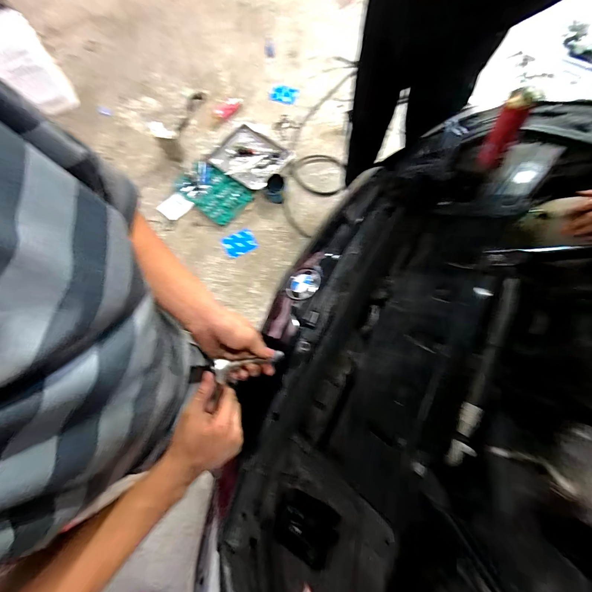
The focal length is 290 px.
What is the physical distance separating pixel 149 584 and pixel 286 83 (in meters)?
2.815

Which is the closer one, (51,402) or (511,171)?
(51,402)

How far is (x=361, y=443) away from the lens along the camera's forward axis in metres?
0.601

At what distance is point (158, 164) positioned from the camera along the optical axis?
178.1 centimetres

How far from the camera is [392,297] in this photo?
0.686m

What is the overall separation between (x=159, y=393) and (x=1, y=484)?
169 millimetres

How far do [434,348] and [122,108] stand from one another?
236.1cm

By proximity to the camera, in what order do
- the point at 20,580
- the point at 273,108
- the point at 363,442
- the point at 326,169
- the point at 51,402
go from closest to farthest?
the point at 51,402 → the point at 20,580 → the point at 363,442 → the point at 326,169 → the point at 273,108

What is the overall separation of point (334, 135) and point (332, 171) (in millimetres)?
273

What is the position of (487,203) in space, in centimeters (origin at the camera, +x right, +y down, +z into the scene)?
(47.4, -22.8, 72.1)

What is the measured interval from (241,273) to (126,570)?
1422 mm

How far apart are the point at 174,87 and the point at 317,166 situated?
3.761 ft

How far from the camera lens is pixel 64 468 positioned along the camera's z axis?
0.768ft

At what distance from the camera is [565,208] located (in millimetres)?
696

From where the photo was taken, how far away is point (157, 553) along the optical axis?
125.1 cm

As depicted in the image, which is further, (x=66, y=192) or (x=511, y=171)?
(x=511, y=171)

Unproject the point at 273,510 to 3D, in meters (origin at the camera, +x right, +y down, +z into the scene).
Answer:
(-0.045, 0.434, 0.591)

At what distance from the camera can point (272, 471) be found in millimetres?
599

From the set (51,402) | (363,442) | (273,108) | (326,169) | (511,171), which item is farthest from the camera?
(273,108)

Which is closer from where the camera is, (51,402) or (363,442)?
(51,402)

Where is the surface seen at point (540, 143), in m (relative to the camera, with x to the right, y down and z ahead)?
(0.645, -0.403, 0.770)

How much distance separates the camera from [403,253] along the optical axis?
2.326 ft

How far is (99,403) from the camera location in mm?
267
